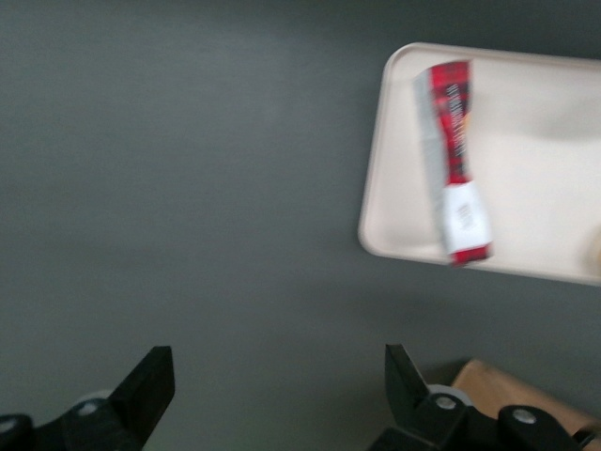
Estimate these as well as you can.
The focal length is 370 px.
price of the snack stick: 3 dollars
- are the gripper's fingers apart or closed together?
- they're apart, with a wide gap between them.
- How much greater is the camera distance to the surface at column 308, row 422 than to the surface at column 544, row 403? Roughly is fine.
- around 81 mm
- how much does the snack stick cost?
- 3 dollars
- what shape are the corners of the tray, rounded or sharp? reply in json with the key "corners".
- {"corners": "rounded"}
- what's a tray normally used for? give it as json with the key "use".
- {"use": "holding or carrying things"}
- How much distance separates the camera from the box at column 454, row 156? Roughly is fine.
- around 372 mm
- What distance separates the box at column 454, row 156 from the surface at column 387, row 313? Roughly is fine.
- around 248 mm
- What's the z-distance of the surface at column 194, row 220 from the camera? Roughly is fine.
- around 510 mm
